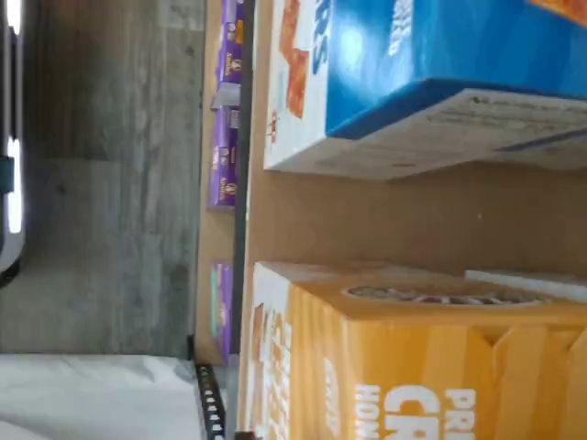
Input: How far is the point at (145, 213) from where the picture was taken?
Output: 102.1cm
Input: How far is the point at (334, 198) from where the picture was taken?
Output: 32.9cm
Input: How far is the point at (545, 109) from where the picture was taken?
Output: 13.2cm
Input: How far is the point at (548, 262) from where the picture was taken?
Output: 36.4cm
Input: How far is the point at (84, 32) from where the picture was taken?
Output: 99.5cm
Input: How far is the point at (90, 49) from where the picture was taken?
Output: 99.7cm
